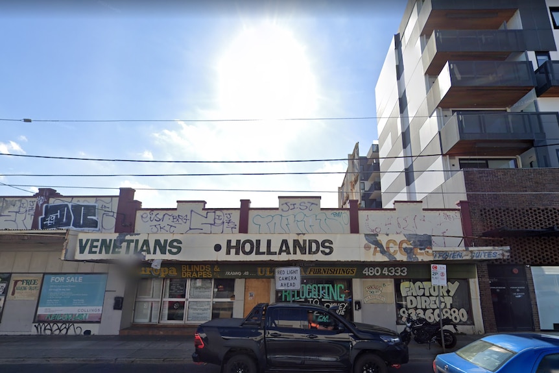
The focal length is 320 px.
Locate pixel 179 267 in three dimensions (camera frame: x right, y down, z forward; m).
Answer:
(-4.27, 3.48, 13.84)

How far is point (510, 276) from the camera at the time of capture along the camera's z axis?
44.4ft

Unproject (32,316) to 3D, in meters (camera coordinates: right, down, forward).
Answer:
(-10.31, 5.42, 13.48)

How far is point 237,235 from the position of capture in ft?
39.2

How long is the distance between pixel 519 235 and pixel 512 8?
13.5 m

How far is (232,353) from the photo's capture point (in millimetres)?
7398

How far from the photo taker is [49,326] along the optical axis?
1336 centimetres

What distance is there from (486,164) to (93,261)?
20.2m

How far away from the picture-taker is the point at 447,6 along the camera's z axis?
1906 cm

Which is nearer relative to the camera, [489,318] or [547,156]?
[489,318]

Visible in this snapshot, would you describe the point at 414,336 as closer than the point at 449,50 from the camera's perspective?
Yes

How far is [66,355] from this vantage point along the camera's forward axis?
9.97 m

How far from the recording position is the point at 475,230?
546 inches

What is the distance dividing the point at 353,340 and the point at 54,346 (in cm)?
1039

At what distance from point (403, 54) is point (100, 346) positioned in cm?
2728

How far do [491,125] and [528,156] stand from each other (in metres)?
2.91

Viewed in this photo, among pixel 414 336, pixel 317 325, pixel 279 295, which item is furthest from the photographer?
pixel 279 295

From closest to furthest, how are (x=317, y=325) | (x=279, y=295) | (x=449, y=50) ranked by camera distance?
(x=317, y=325), (x=279, y=295), (x=449, y=50)

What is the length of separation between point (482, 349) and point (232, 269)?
10069mm

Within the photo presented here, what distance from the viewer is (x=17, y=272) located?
13.9m

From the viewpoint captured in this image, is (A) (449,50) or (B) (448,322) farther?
(A) (449,50)

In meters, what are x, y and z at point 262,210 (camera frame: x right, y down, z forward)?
(-0.76, 1.06, 14.19)

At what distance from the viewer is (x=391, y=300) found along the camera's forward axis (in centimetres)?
1320
